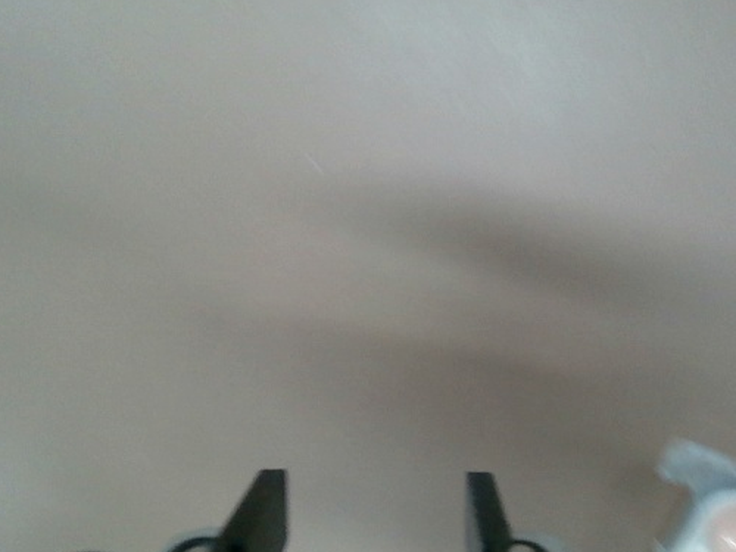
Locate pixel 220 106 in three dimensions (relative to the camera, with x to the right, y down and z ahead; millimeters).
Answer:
(-98, -113, 389)

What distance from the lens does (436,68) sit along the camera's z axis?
1.155ft

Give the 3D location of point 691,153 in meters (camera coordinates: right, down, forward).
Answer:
(0.196, -0.074, 0.331)

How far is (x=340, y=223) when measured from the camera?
0.392 meters

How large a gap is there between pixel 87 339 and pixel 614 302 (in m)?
0.395

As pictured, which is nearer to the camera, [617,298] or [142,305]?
[617,298]

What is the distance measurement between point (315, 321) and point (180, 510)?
0.215 metres

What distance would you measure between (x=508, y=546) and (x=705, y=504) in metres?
0.324

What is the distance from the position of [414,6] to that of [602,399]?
0.285 metres

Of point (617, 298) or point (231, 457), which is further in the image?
point (231, 457)

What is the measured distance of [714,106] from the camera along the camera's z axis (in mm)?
322

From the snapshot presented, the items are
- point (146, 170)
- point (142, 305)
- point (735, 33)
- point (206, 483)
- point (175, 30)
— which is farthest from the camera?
point (206, 483)

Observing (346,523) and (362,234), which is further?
(346,523)

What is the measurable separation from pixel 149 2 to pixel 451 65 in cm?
20.1

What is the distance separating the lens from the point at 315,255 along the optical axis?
1.317 feet

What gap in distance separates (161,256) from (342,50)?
197mm

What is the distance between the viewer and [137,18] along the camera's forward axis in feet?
1.268

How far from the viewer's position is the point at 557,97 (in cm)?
34.0

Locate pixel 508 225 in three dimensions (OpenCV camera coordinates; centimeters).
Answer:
(9.2, -3.3, 36.7)

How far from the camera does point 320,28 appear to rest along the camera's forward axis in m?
0.362

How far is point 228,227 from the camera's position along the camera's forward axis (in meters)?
0.411

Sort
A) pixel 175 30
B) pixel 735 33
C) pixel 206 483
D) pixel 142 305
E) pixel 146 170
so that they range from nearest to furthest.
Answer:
pixel 735 33 → pixel 175 30 → pixel 146 170 → pixel 142 305 → pixel 206 483

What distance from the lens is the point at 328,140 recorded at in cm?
37.9
